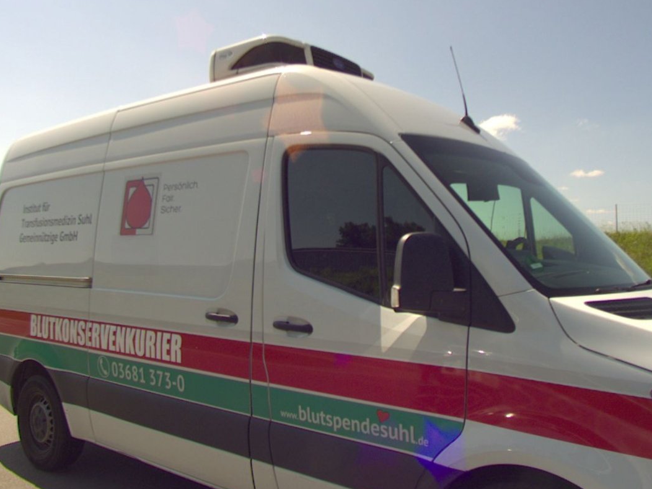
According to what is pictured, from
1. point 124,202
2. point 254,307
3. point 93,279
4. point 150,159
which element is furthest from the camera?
point 150,159

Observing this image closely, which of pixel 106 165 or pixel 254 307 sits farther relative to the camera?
pixel 106 165

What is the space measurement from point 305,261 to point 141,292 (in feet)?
4.52

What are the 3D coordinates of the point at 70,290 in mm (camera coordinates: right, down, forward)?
(-1747, 309, 4139)

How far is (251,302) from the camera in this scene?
3.54 metres

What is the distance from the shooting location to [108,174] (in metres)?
4.28

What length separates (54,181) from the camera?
4.48m

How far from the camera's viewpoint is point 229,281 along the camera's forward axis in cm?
383

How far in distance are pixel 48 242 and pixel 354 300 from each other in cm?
243

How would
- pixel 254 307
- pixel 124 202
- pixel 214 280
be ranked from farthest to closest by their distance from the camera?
pixel 124 202 → pixel 214 280 → pixel 254 307

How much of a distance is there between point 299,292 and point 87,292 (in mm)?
1344

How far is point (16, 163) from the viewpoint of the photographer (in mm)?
4942

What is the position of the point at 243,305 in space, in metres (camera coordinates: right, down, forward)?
(-0.47, 0.34, 3.47)

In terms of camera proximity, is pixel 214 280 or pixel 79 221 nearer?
pixel 214 280

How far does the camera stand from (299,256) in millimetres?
5136

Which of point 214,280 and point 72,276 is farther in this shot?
point 72,276

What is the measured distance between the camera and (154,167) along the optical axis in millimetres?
4598

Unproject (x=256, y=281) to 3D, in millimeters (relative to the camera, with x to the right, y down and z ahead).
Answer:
(-440, 225, 3875)

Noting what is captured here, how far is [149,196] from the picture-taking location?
4363 millimetres

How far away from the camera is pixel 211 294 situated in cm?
353

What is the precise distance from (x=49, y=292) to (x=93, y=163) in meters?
0.95

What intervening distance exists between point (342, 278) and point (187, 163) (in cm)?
151

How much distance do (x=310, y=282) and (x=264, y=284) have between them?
0.44 metres
